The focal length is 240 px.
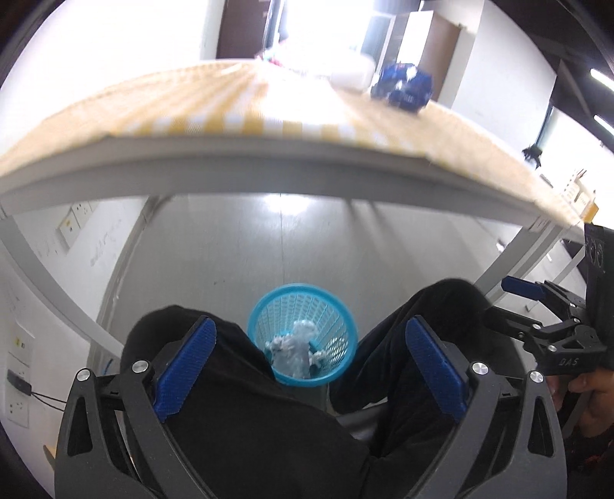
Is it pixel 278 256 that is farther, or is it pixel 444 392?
pixel 278 256

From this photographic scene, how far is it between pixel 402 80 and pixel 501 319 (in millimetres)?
325

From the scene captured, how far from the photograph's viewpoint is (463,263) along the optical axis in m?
1.257

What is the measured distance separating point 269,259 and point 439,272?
35.85 inches

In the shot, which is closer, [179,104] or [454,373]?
[454,373]

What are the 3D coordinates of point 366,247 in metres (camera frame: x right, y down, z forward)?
(0.286, -0.034, 1.172)

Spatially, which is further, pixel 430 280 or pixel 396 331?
pixel 430 280

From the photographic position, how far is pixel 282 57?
25.4 cm

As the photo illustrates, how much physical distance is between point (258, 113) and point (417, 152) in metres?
0.099

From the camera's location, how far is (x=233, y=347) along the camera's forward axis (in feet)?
0.857

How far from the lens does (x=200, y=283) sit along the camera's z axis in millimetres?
859

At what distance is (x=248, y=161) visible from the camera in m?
0.123

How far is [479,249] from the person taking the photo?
1417 millimetres

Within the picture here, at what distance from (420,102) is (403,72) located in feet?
0.193

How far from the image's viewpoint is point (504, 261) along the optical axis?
1.442ft

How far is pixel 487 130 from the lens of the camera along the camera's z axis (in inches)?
77.03

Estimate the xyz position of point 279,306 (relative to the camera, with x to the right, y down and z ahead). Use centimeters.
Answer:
(-8.4, 14.8, 65.4)
